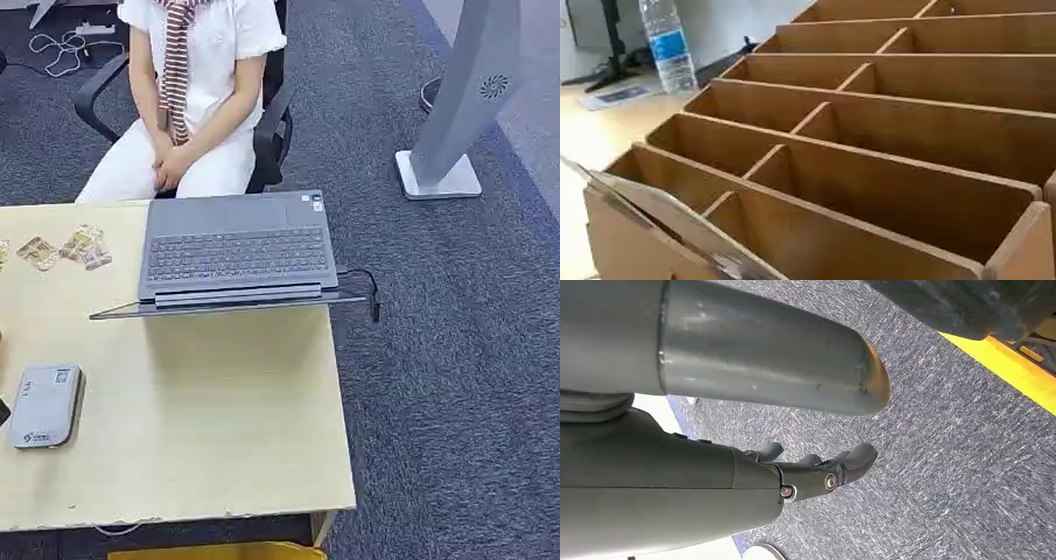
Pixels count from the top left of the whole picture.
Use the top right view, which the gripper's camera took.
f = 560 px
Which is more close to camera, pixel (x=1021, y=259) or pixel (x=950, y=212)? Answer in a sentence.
It looks like pixel (x=1021, y=259) is nearer.
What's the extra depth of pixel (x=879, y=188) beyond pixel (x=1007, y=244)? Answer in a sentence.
It's 0.049 meters deeper.
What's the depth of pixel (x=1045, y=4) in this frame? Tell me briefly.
Roughly 0.204 meters.
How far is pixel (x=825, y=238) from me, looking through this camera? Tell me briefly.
0.153 meters.
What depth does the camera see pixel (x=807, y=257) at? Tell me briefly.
Close to 0.162 meters.
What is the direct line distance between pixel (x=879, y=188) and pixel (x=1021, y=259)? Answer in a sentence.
It comes to 0.055 meters.
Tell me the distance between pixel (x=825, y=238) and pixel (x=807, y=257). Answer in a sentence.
It comes to 0.012 meters.
